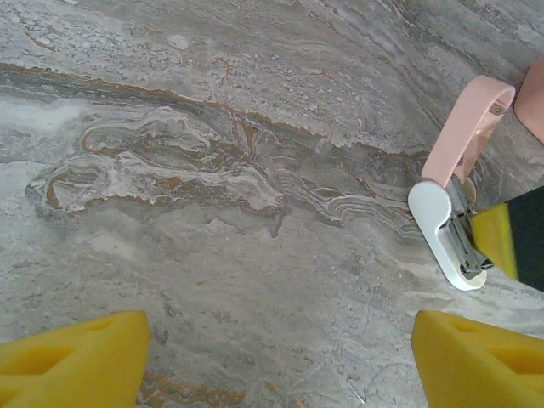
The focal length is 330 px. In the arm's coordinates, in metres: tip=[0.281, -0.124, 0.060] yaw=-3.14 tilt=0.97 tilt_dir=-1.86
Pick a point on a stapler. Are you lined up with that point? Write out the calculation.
Stapler: at (442, 224)
Going straight down, the gripper lands at: (235, 341)
Gap right in the picture ≈ 0.107 m
Gap up in the picture ≈ 0.061 m
Picture right, in the arm's axes = (cos(yaw), sin(yaw)) = (cos(-3.14), sin(-3.14)) = (-1.000, -0.002)
Picture up, in the arm's axes = (-sin(yaw), cos(yaw)) = (0.002, -1.000)
Move = gap right × picture right + gap up × picture up = 0.107 × (-1.000, -0.002) + 0.061 × (0.002, -1.000) = (-0.107, -0.061) m
New position = tip + move = (0.281, -0.124) + (-0.107, -0.061) = (0.174, -0.185) m
Length of the move = √((-0.107)² + (-0.061)²) = 0.123 m
Lined up (within 0.02 m)? 0.123 ≥ 0.02, so no
